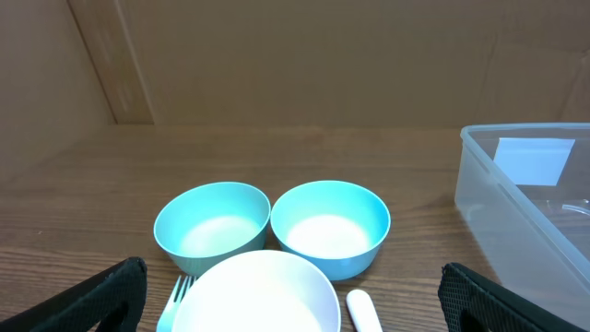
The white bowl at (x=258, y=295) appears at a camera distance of 10 inches.
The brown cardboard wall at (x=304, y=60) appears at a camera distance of 21 inches.
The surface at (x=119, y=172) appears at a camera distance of 19 inches.
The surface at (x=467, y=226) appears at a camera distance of 13 inches.
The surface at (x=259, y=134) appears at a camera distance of 23 inches.
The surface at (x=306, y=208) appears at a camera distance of 14 inches.
